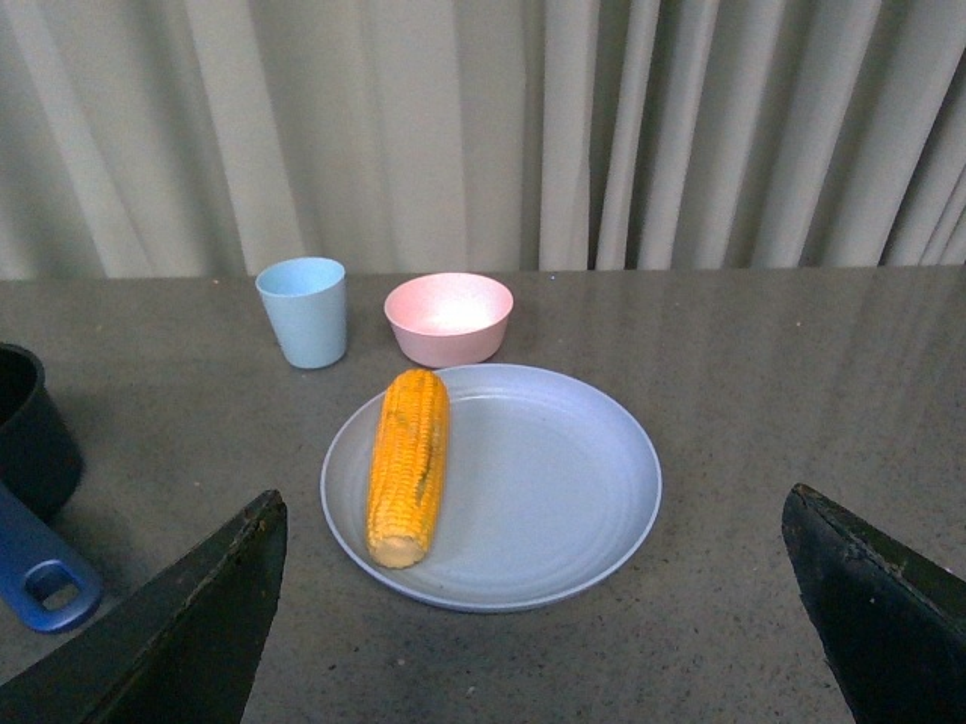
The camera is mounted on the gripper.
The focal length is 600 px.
gripper lateral delta to the plate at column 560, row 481:
right: 1.8 inches
tool tip to the plate along axis:
9.7 inches
the corn lateral position vs fingertips:
left: 2.1 inches
the corn ahead of fingertips along the gripper's pointing direction:
8.5 inches
